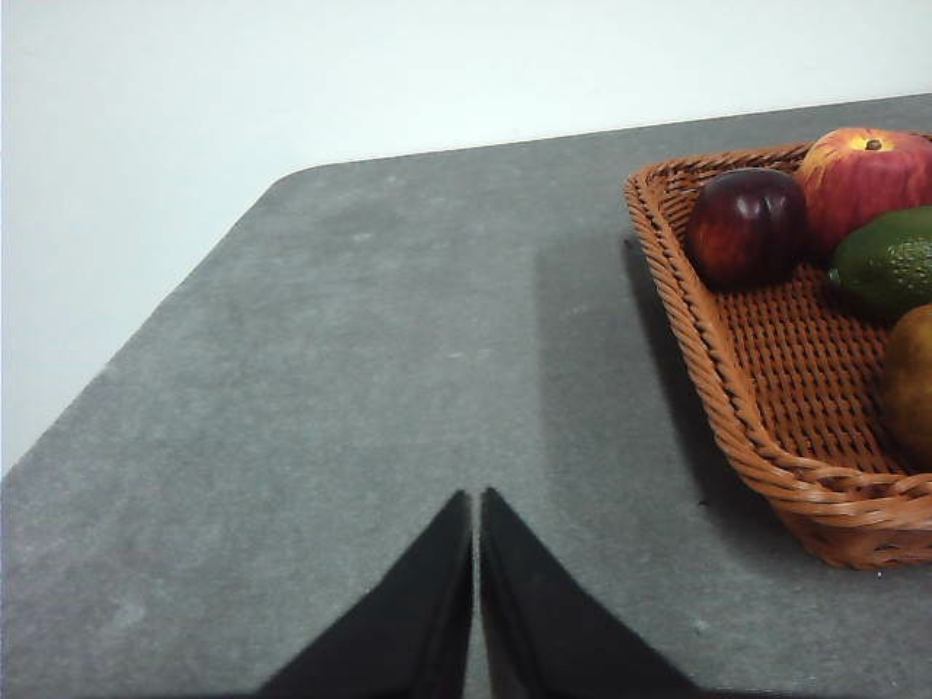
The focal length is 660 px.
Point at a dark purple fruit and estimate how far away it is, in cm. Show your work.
Location: (746, 224)
Endpoints: (736, 169), (752, 284)
Apparent size = sqrt((752 - 736)^2 + (284 - 169)^2) = 116 px
Physical size: about 6.3 cm
Depth = focal length * physical size / apparent size = 660 * 6.3 / 116 = 35.8 cm
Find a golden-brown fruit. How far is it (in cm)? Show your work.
Location: (910, 385)
Endpoints: (903, 315), (903, 452)
Apparent size = 452 - 315 = 137 px
Physical size: about 5.3 cm
Depth = focal length * physical size / apparent size = 660 * 5.3 / 137 = 25.5 cm
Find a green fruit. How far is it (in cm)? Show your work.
Location: (891, 262)
Endpoints: (880, 216), (880, 321)
Apparent size = 321 - 216 = 105 px
Physical size: about 5.0 cm
Depth = focal length * physical size / apparent size = 660 * 5.0 / 105 = 31.4 cm
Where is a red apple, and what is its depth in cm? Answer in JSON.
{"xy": [870, 181], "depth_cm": 33.5}
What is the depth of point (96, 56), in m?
0.678
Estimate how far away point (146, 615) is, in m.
0.255
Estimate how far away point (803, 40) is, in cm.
64.1
